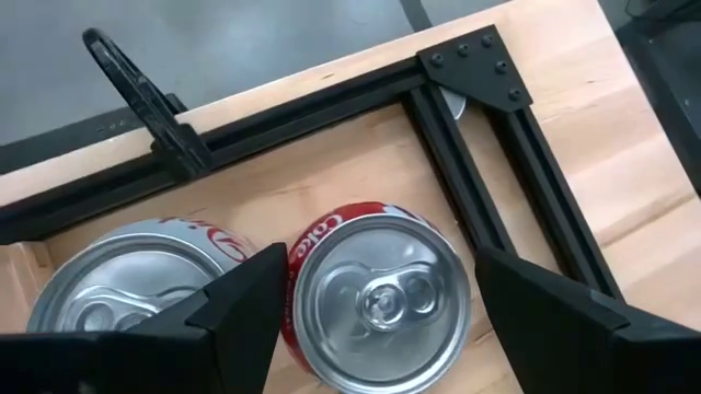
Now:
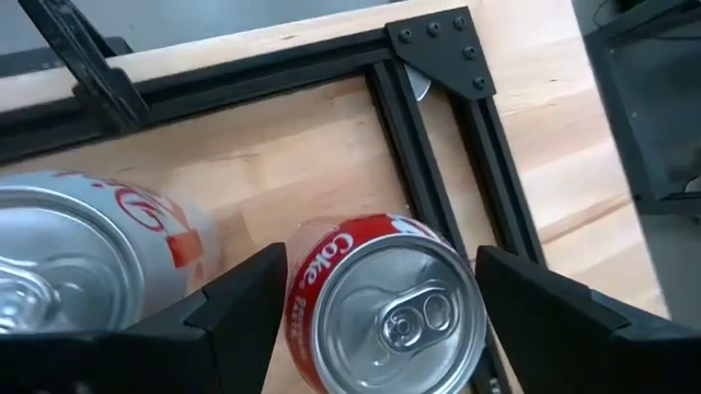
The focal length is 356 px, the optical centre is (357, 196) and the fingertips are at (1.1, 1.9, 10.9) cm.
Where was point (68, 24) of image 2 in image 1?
[146, 92]
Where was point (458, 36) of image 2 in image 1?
[487, 53]
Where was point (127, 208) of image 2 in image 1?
[218, 244]
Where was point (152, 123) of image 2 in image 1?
[216, 167]
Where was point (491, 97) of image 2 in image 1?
[528, 107]
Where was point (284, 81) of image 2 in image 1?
[327, 117]
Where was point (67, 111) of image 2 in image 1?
[147, 166]
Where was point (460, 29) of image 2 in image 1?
[489, 46]
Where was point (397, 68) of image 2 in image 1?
[432, 91]
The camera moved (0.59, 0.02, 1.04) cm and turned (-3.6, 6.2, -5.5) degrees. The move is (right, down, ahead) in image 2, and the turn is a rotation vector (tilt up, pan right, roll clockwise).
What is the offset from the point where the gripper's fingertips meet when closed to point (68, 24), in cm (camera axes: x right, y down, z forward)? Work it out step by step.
In image 1: (146, 92)
Lens distortion: small
Without the rotation = (146, 92) rotated by (3.6, -6.2, 5.5) degrees = (98, 35)
Parallax in x = 98 - 68 = 30 px
Pixels from centre = 98 - 357 = -259 px
Depth = (focal length * move right - pixels from centre * move ahead) / parallax = (356 * 0.59 - (-259) * 1.04) / 30 = (210.04 - (-269.36)) / 30 = 479.4 / 30 = 16.0 cm
Right of the camera ≈ -13.2 cm
Down from the camera ≈ -7.8 cm
Offset = (right, down, depth) - fingertips = (-13.2, -7.8, 16.0) - (1.1, 1.9, 10.9) = (-14.3, -9.7, 5.1) cm
Between the fingers? no
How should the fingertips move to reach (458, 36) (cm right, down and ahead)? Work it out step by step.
In image 1: (487, 53)
Lens distortion: small
Without the rotation = (487, 53) rotated by (3.6, -6.2, 5.5) degrees = (462, 43)
Parallax in y = 43 - 36 = 7 px, too small to triangulate
Estimated depth ≈ 22.5 cm
Right of the camera = (x - centre x) * depth / focal length = (458 - 357) * 22.5 / 356 = 6.4 cm
Down from the camera = (y - centre y) * depth / focal length = (36 - 196) * 22.5 / 356 = -10.1 cm
Offset = (right, down, depth) - fingertips = (6.4, -10.1, 22.5) - (1.1, 1.9, 10.9) = (5.3, -12.0, 11.6) cm
Between the fingers? no
